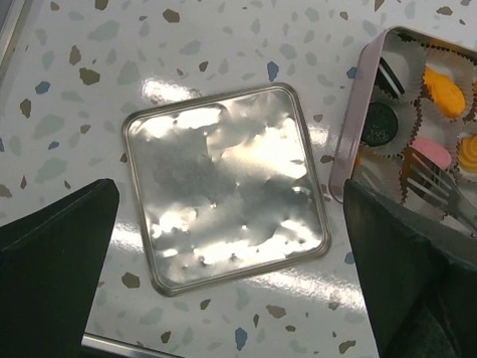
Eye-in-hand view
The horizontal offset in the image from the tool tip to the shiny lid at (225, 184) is 1.7 centimetres to the left.
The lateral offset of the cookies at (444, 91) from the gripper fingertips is 21.1 centimetres to the right.
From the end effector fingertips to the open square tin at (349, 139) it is 26.3 centimetres.
